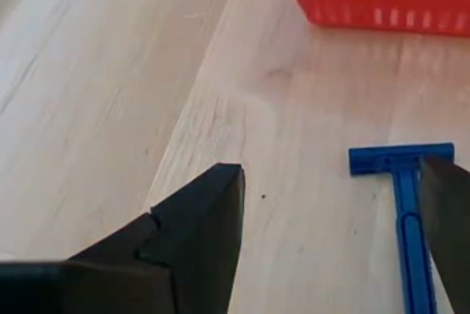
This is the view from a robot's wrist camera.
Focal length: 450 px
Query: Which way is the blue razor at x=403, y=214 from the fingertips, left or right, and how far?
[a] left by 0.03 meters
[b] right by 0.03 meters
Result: [b]
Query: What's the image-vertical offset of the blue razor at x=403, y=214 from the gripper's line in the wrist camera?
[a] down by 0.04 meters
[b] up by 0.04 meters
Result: [a]
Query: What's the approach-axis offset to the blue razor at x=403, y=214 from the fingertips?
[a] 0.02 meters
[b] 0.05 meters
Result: [b]
